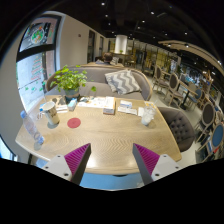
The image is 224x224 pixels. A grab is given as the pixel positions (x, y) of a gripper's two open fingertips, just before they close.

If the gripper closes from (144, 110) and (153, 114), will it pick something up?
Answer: No

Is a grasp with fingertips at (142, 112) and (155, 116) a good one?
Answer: Yes

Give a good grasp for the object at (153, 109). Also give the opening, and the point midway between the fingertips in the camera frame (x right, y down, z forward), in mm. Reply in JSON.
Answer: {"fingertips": [[142, 109], [154, 115]], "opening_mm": 90, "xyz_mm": [240, 7, 544]}

